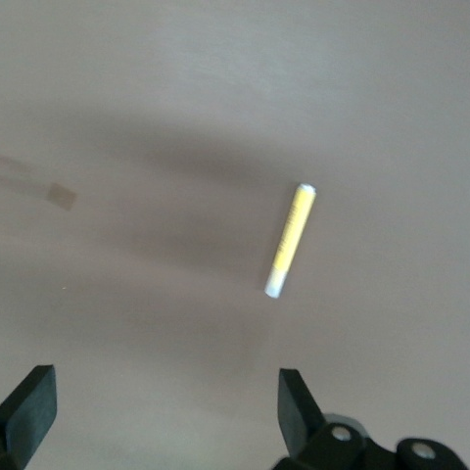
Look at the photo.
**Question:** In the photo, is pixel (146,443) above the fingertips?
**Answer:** no

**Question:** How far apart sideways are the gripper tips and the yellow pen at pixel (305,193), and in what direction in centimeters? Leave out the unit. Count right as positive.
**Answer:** 12.8

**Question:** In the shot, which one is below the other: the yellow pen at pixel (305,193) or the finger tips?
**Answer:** the finger tips

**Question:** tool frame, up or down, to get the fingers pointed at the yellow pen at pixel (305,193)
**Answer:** up

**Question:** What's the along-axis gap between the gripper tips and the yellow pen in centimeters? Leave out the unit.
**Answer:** 24.3

